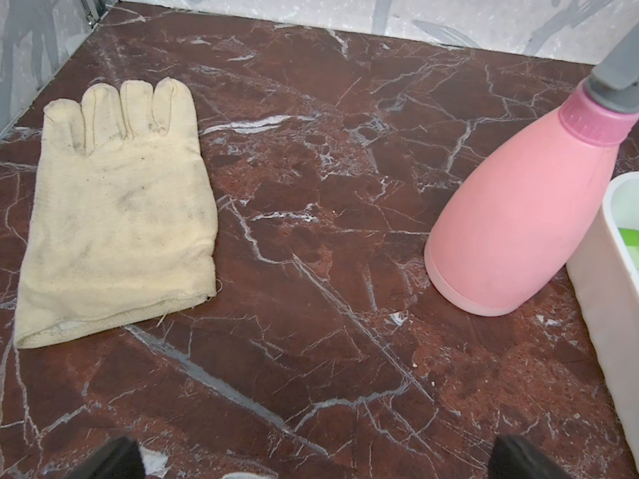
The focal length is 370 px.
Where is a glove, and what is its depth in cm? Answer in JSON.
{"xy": [118, 263], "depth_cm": 27.2}
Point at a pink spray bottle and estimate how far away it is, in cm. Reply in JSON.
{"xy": [519, 215], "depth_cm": 20.6}
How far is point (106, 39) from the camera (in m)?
0.434
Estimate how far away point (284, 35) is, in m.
0.456
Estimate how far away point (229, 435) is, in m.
0.224
